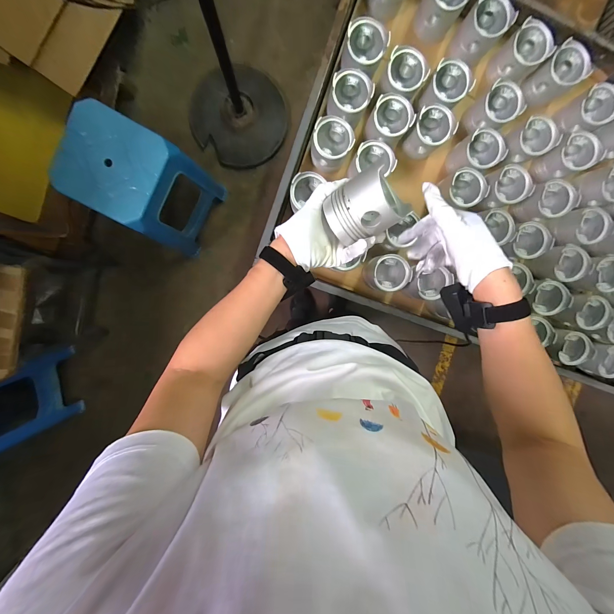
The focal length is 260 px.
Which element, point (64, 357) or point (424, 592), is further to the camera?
point (64, 357)

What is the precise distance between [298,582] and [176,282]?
1.314m

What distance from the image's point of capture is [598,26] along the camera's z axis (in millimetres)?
1040

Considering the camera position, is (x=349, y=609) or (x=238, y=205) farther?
(x=238, y=205)

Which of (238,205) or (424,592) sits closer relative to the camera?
(424,592)

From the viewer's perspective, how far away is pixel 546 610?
140mm

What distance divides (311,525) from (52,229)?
55.41 inches

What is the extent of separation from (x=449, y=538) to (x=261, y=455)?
0.421 feet

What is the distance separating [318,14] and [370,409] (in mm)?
1617

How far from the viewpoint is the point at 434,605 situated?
0.425 ft

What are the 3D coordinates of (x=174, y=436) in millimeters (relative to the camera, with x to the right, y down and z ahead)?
(-112, 110, 223)

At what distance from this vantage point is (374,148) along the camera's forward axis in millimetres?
574

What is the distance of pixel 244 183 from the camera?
1.191 meters

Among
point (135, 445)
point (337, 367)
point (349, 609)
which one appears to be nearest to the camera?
point (349, 609)

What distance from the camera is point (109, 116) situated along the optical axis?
0.744 m

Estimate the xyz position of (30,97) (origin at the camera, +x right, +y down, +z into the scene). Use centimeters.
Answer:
(-108.9, -82.7, 103.9)

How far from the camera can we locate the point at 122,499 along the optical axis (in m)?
0.175

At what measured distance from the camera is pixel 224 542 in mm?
150

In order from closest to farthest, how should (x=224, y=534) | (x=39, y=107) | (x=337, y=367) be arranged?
1. (x=224, y=534)
2. (x=337, y=367)
3. (x=39, y=107)

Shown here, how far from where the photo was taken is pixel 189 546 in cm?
14.6

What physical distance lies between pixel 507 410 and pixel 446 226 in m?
0.247

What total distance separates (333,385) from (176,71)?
158.6 centimetres

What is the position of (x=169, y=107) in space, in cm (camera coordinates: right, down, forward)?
(-65.0, -94.2, 124.5)
